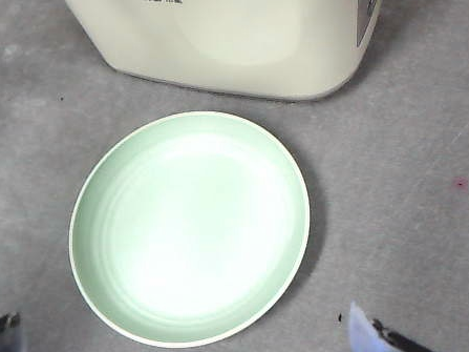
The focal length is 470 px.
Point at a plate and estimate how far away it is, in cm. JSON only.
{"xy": [188, 225], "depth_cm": 39.7}
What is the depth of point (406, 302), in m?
0.33
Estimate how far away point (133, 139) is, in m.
0.41
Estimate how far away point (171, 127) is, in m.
0.41
